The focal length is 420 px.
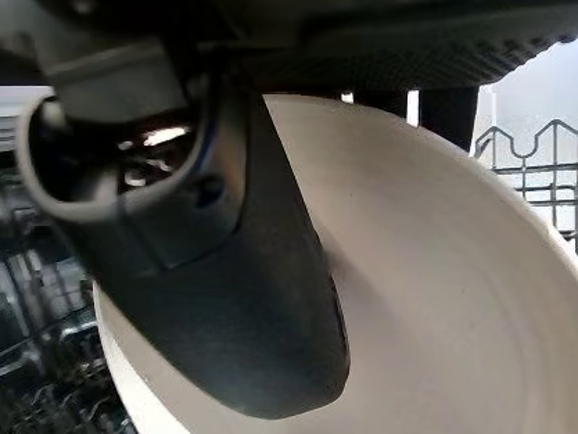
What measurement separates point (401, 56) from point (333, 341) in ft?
0.198

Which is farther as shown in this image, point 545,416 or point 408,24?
point 545,416

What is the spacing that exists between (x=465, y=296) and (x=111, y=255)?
0.084m

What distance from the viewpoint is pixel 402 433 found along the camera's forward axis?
0.463ft

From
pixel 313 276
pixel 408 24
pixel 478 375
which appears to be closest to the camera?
pixel 408 24

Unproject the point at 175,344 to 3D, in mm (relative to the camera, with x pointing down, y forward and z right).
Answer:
(23, 76, -20)

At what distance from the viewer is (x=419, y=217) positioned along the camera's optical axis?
0.321 feet

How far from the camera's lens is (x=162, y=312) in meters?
0.070

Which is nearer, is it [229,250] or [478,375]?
[229,250]

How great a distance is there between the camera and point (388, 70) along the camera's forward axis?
7.4 centimetres

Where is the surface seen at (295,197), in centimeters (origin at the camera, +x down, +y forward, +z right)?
(-0.3, 7.1, 0.1)

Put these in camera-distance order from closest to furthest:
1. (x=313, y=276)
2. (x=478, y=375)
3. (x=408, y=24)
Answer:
1. (x=408, y=24)
2. (x=313, y=276)
3. (x=478, y=375)

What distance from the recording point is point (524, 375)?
0.103 meters

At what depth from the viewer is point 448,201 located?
0.089 metres

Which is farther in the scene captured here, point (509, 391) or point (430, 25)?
point (509, 391)

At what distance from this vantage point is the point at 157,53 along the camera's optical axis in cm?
5.5

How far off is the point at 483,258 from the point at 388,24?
0.057 m

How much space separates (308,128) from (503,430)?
104mm

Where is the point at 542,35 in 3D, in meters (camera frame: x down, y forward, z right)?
(-0.026, 0.059, 0.036)

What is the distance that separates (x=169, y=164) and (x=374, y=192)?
0.184ft

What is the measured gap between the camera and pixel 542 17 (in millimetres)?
55

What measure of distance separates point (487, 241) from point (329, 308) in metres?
0.038

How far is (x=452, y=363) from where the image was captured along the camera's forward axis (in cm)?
12.1
